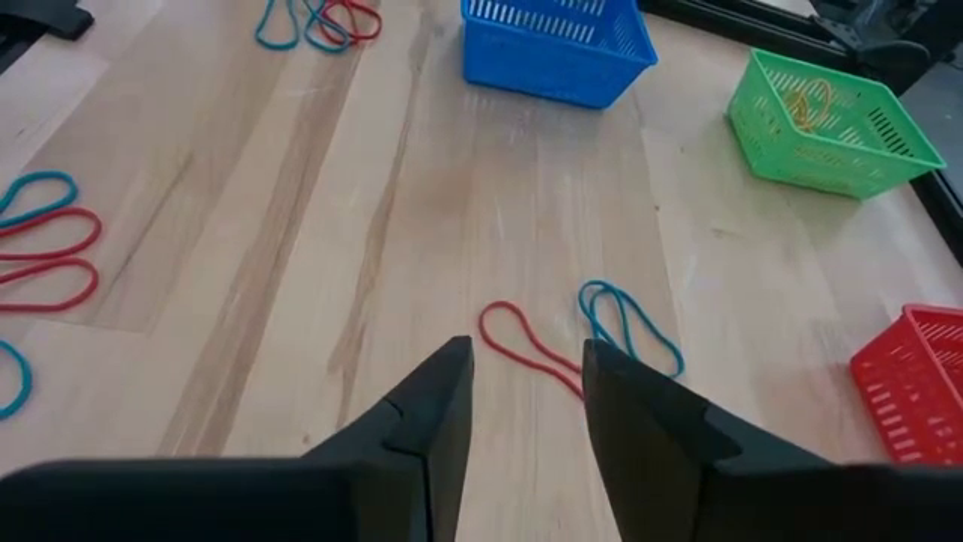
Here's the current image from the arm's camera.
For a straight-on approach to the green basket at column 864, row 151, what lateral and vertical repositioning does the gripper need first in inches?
11.2 in to the right, 0.5 in up
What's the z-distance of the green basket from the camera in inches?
Approximately 14.9 in
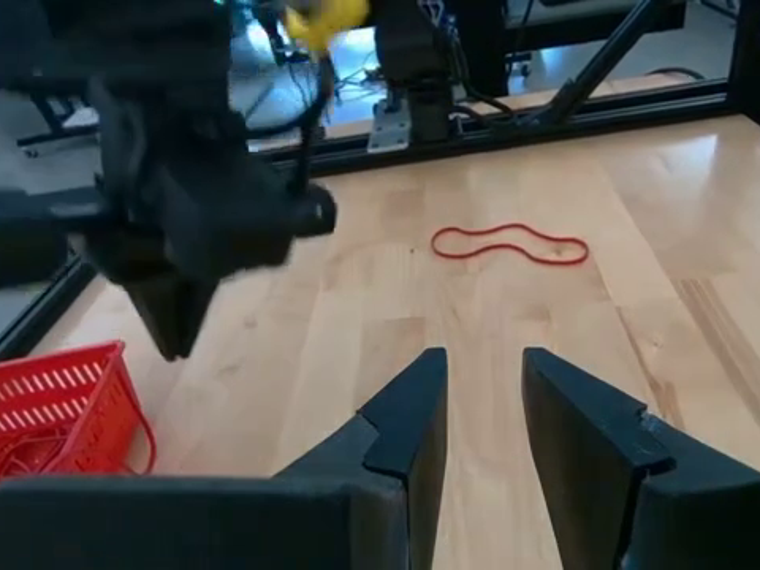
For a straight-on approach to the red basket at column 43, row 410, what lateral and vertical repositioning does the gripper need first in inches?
11.2 in to the left, 5.6 in down
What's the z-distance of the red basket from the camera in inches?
Approximately 13.8 in
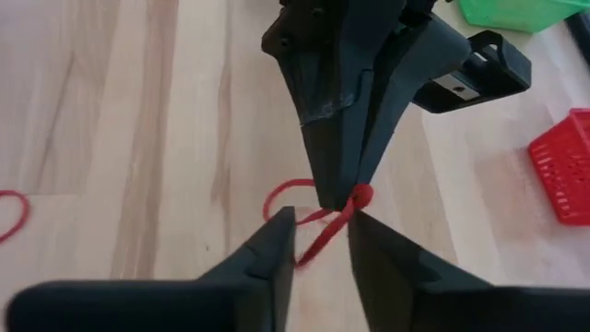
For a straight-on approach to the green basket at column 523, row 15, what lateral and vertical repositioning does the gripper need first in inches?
10.5 in to the right, 4.0 in up
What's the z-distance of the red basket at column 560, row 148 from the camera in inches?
Approximately 11.2 in
